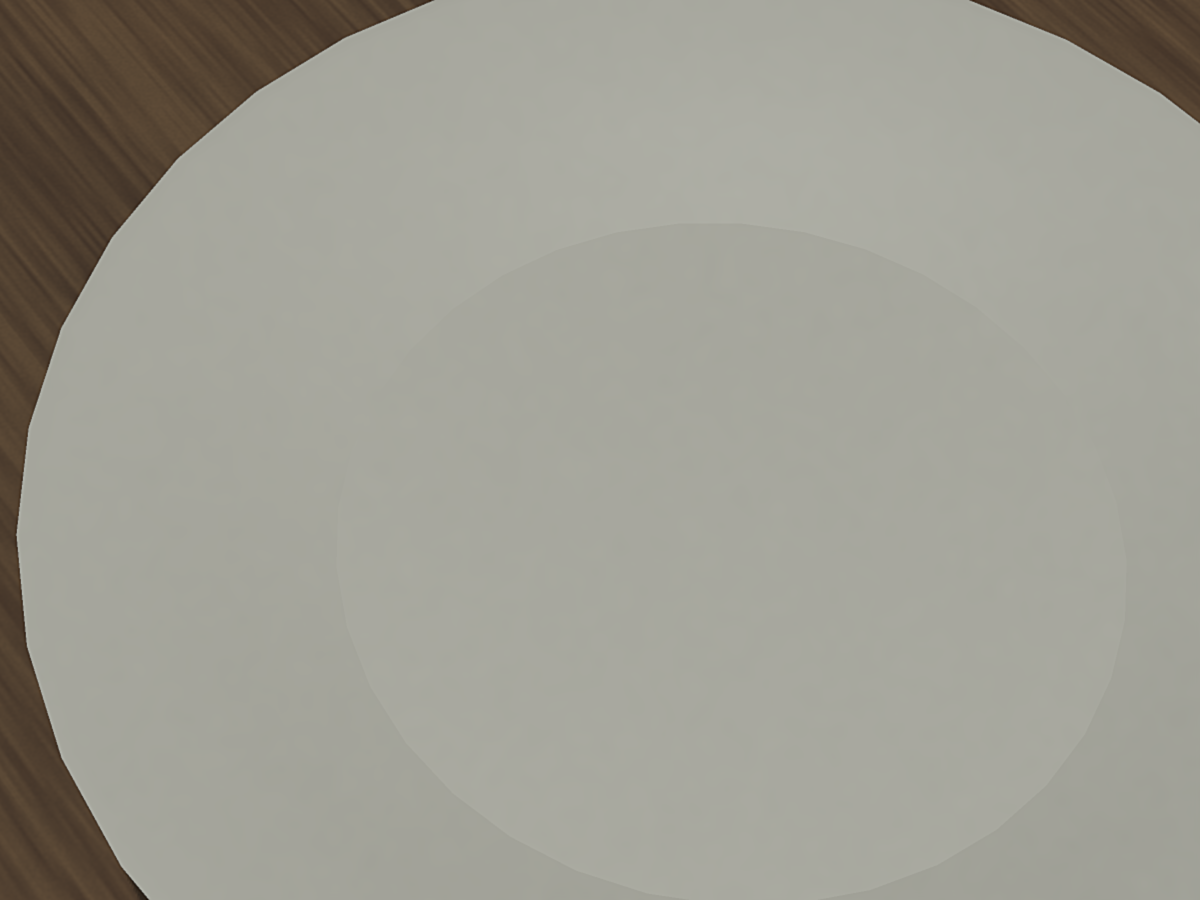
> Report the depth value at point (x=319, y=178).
Looks like 44.0 cm.
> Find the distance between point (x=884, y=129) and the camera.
The depth is 45.7 cm.
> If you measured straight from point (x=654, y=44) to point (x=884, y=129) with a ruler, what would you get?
Roughly 4.7 cm.
